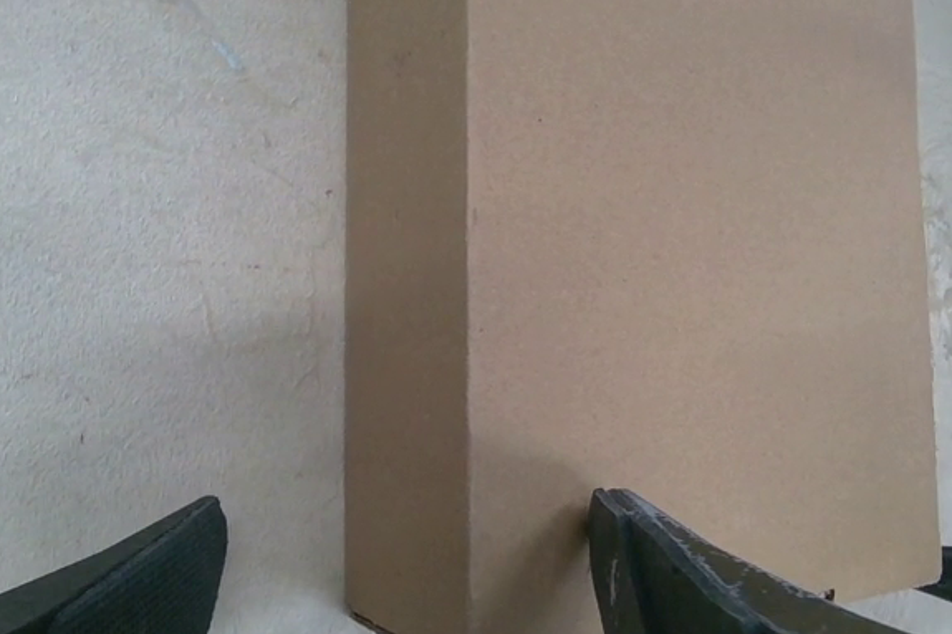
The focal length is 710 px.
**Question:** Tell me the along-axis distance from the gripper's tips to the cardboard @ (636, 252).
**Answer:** 0.054 m.

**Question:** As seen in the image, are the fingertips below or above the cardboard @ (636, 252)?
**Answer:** Below.

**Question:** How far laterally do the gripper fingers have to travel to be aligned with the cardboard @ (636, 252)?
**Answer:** 0.051 m to the right.

